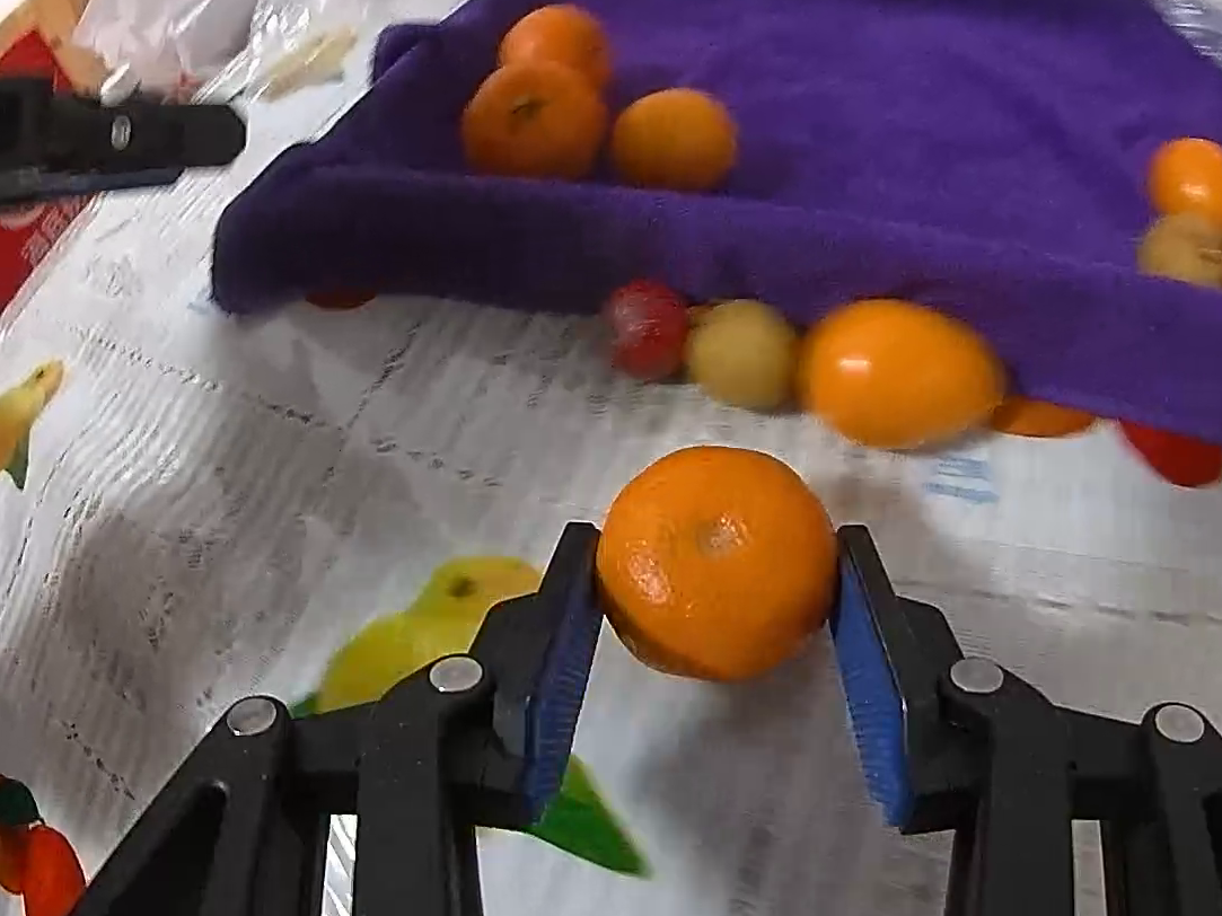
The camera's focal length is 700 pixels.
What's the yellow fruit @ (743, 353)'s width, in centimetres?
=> Around 2.5 cm.
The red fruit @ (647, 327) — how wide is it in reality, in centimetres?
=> Around 1.8 cm.
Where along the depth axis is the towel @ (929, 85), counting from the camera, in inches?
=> Around 9.2 in.
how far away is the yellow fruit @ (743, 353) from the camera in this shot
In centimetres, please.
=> Around 14.9 cm.
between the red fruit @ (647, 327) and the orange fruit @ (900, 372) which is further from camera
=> The red fruit.
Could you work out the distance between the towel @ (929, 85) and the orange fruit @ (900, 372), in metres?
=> Around 0.149 m.
